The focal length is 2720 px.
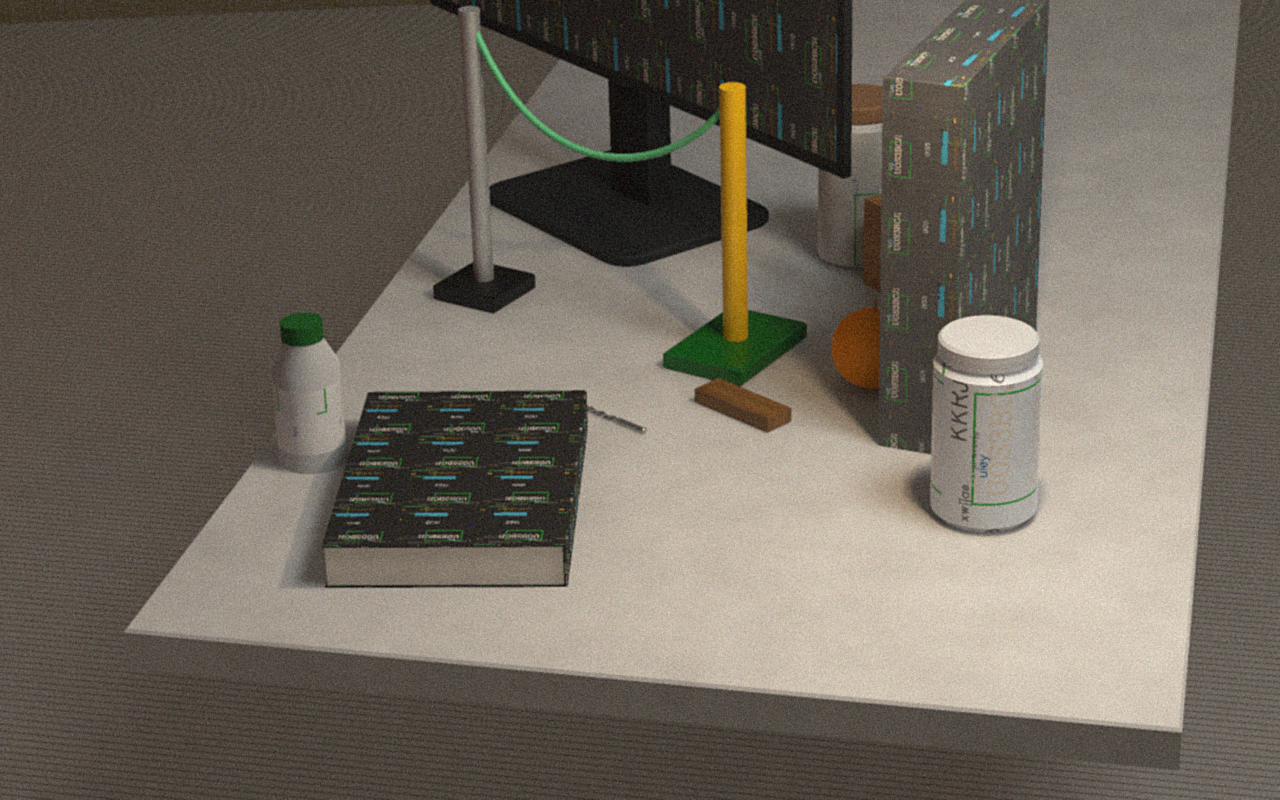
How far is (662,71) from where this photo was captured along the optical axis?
88.83 inches

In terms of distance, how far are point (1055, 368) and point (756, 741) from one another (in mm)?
778

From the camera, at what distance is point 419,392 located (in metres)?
1.98

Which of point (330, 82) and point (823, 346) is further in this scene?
point (330, 82)

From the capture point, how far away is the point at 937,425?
1811 millimetres

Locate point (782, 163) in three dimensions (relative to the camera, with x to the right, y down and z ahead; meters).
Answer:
(0.129, -0.214, 2.461)

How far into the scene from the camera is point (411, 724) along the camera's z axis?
9.051 feet

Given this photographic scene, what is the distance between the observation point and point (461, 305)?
218.9cm

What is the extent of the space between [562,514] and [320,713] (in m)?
1.05

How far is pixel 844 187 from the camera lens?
2.20 meters

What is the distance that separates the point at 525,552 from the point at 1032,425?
0.35m

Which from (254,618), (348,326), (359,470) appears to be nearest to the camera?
(254,618)

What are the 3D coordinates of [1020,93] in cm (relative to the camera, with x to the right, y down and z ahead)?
(27.2, -21.9, 194.0)

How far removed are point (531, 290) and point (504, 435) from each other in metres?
0.33

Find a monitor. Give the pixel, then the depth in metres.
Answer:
(684, 75), 2.232 metres

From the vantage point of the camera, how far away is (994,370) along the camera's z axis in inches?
69.72

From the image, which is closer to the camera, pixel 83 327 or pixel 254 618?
pixel 254 618

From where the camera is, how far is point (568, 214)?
2337 mm
